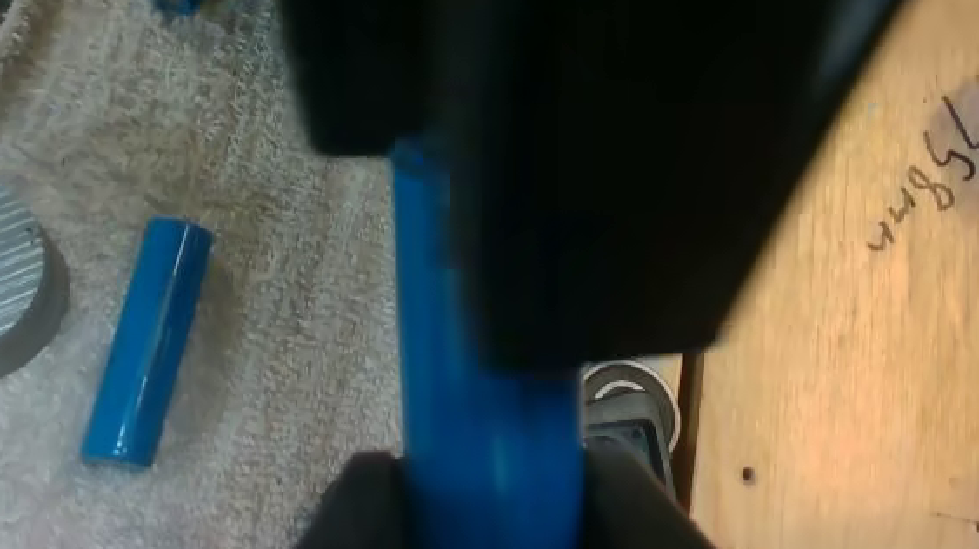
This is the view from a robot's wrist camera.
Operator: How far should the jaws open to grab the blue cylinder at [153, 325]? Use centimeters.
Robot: 1.7
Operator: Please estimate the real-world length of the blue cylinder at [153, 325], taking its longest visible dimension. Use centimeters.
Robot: 6.4
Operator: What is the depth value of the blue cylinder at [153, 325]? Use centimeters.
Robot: 27.8
